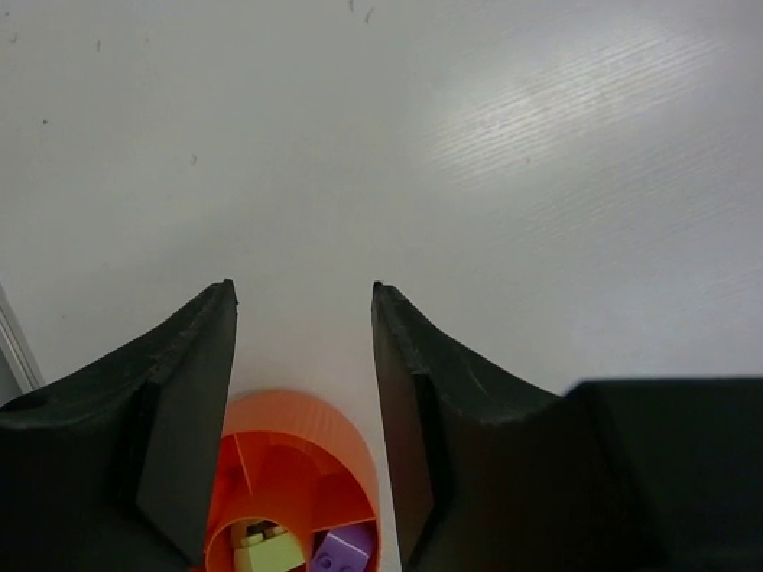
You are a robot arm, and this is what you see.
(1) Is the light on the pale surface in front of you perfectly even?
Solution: No, there is a brighter glare patch toward the upper right.
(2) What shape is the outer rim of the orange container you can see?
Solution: Rounded, like a circle.
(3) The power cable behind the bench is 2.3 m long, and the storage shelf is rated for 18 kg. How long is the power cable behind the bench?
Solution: The power cable is 2.3 m long.
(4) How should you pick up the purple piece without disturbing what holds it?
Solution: Grip it gently and lift straight up.
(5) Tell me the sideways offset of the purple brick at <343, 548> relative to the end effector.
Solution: Right by 1.8 centimeters.
